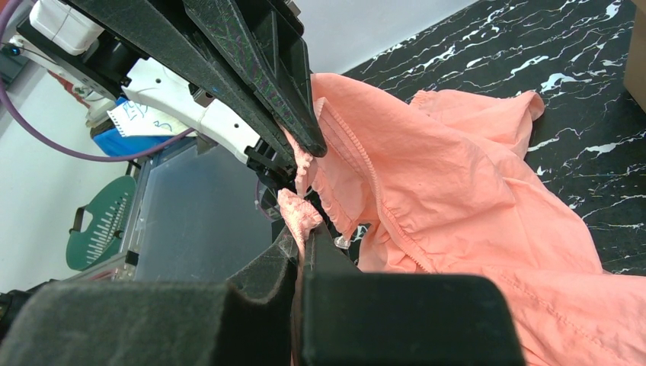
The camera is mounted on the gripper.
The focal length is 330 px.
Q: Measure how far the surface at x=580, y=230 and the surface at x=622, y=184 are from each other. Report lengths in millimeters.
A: 94
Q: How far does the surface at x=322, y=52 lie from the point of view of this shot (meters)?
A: 0.739
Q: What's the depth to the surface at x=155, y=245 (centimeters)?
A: 74.3
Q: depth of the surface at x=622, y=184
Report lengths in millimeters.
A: 364
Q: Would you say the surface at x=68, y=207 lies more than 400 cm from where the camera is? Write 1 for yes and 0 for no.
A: 0
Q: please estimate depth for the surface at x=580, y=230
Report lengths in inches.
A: 12.9
